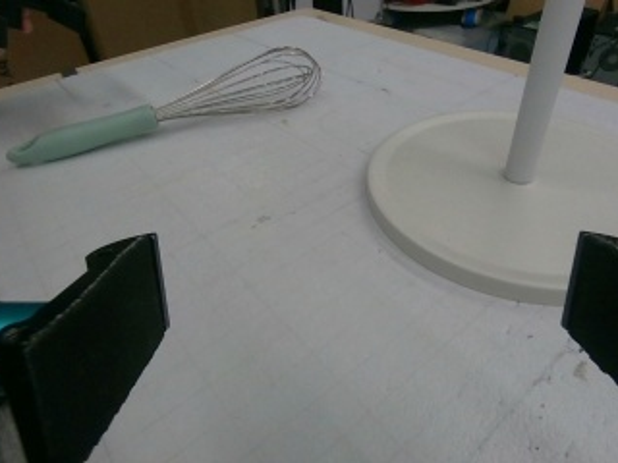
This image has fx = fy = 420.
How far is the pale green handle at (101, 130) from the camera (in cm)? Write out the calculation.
Real size ~ 12.6 cm
Endpoints: (9, 159), (153, 114)
Apparent size = sqrt((153 - 9)**2 + (159 - 114)**2) = 151 px
Depth = focal length * real size / apparent size = 420 * 12.6 / 151 = 35.0 cm
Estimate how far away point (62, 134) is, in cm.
36.0
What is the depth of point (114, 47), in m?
1.681
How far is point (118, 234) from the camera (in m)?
0.286
